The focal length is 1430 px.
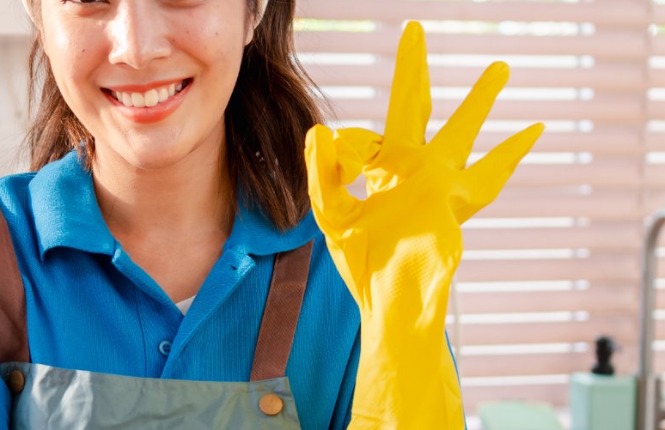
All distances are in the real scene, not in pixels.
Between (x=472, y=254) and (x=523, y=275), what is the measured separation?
94 millimetres

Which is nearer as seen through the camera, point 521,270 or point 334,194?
point 334,194

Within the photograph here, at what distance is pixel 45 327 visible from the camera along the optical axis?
120 cm

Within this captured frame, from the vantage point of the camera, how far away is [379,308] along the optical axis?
1.11 m

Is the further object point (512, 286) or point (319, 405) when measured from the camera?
point (512, 286)

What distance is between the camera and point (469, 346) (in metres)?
2.43

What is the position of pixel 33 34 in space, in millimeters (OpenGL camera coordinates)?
(-290, 175, -1370)

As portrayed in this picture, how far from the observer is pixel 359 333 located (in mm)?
1242

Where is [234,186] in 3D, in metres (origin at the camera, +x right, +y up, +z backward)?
(-0.09, 0.03, -1.33)

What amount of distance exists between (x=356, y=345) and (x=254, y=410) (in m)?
0.11

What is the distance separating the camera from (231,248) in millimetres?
1256

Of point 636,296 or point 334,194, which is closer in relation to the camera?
point 334,194

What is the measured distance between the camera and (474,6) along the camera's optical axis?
241 centimetres

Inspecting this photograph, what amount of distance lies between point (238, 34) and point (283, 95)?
145 mm

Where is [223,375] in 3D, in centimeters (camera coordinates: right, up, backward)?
(-9, -14, -122)

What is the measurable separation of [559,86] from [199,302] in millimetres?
1325

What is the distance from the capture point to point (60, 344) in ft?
3.94

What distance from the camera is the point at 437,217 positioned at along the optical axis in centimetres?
113

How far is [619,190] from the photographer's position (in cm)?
252

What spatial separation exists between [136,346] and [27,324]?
95mm

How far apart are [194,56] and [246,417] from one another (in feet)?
1.00
